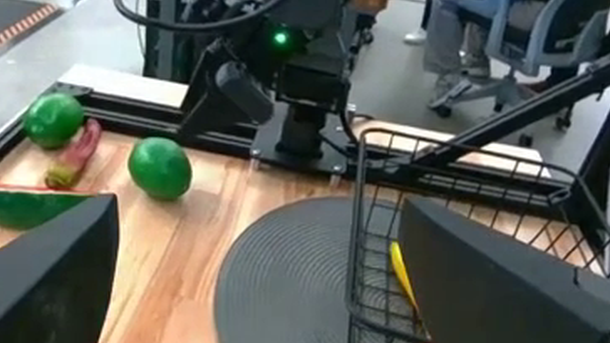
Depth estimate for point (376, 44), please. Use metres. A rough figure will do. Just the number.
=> 3.59
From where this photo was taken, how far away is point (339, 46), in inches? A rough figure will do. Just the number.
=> 23
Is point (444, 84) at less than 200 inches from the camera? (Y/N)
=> Y
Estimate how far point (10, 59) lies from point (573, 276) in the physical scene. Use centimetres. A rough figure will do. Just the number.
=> 307
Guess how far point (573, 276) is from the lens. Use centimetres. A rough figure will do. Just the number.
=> 8
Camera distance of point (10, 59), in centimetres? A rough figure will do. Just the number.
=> 264
